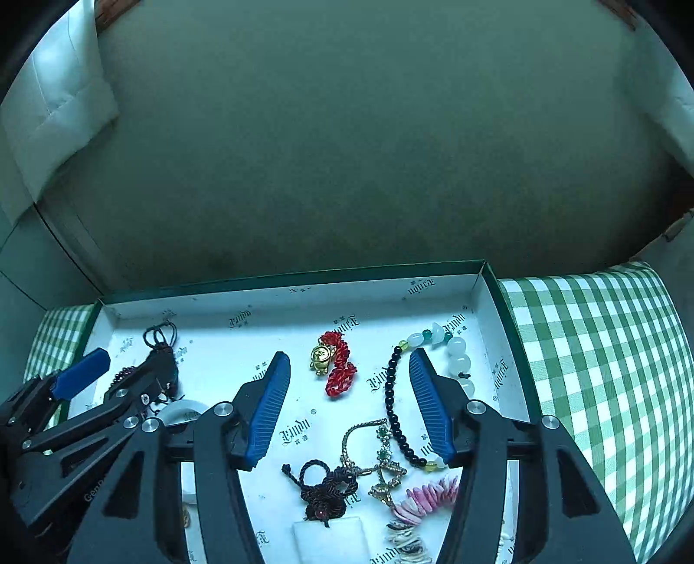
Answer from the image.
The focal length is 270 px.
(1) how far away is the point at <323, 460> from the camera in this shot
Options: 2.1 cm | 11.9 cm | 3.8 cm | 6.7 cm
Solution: 11.9 cm
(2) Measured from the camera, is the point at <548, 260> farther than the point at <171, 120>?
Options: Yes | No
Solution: Yes
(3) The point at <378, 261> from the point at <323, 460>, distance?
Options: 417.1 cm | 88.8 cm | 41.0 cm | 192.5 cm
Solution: 41.0 cm
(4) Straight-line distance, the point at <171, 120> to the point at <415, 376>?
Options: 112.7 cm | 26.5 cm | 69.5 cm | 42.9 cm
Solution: 42.9 cm
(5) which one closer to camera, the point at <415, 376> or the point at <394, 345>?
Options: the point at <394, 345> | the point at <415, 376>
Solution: the point at <415, 376>
